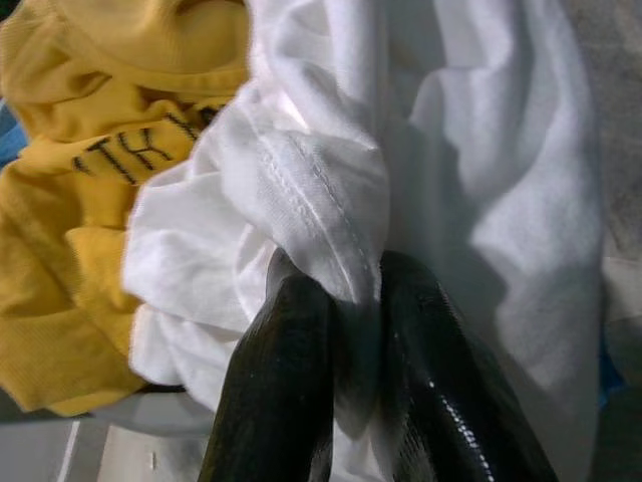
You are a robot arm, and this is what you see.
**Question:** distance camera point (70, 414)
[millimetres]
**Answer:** 172

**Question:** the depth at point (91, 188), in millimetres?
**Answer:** 185

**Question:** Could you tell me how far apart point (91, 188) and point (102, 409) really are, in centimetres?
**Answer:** 9.7

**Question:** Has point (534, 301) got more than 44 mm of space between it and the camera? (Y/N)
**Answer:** Y.

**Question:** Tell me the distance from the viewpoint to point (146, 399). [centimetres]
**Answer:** 17.2

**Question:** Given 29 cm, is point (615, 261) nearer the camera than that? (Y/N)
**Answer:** N.

